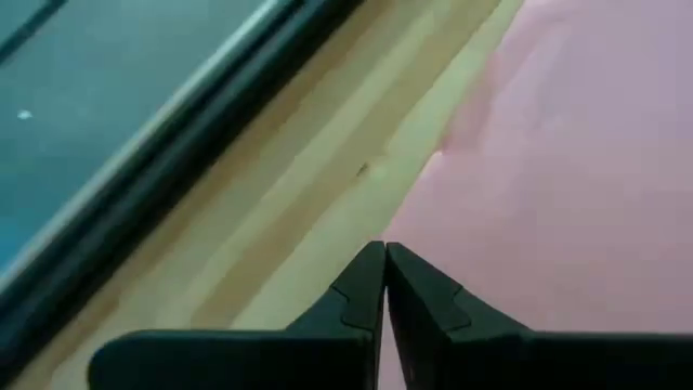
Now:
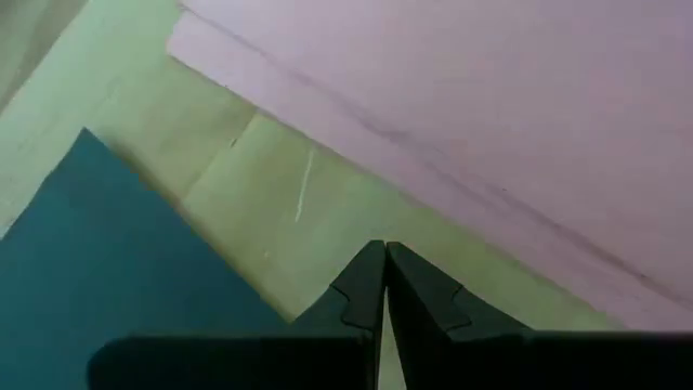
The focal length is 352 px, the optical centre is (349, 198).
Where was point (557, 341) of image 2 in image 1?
on the gripper
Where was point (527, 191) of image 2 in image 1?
out of view
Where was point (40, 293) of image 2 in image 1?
out of view
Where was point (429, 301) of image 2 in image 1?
on the gripper
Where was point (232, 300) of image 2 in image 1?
out of view
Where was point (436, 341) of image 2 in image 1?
on the gripper
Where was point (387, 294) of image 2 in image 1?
on the gripper
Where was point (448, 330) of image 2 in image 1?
on the gripper
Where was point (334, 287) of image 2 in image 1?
on the gripper
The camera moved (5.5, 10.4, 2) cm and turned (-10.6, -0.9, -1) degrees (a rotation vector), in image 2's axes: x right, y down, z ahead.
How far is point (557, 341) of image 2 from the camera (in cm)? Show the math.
In image 1: it moves with the camera, so can't triangulate
Estimated depth ≈ 3.4 cm
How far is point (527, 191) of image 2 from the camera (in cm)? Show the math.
In image 1: out of view, so can't triangulate
Estimated depth ≈ 11.1 cm
